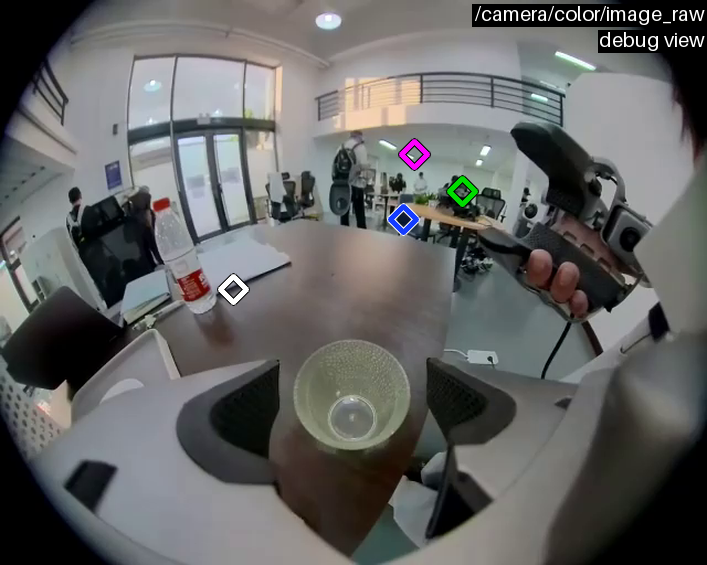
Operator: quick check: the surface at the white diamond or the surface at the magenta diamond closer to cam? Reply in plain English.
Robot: The surface at the white diamond, it seems.
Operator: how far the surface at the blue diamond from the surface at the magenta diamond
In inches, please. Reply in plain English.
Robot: Somewhere around 179.2 in.
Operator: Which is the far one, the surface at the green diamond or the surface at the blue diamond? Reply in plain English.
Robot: The surface at the blue diamond is the farther one.
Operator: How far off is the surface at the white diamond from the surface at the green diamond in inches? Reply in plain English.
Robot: About 64.3 in.
